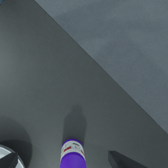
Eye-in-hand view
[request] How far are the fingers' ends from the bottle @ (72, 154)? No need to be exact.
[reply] Approximately 0.30 m
